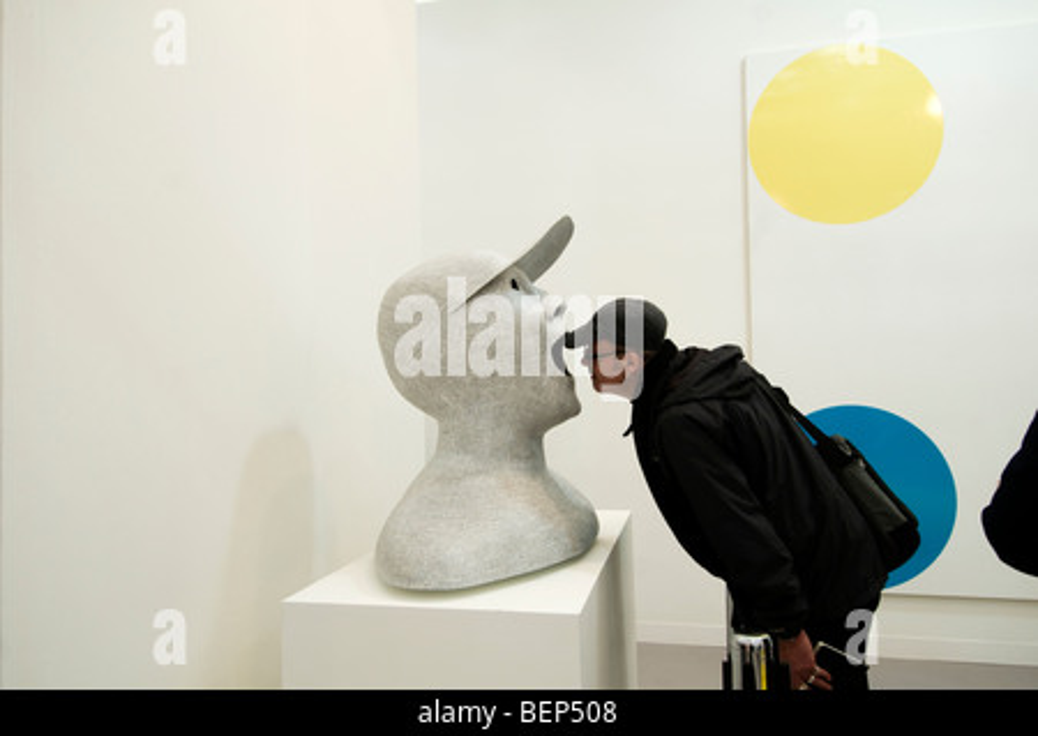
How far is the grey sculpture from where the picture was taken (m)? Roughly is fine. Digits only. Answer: 2.0
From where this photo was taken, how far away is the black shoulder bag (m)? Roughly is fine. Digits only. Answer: 2.0
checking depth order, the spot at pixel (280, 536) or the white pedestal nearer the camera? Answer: white pedestal
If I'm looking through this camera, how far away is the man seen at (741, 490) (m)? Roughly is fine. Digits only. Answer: 1.8
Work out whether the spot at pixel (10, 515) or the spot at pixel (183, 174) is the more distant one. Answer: spot at pixel (183, 174)
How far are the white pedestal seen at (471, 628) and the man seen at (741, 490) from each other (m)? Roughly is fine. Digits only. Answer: 0.6
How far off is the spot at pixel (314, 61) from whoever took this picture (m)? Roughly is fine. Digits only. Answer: 2.4
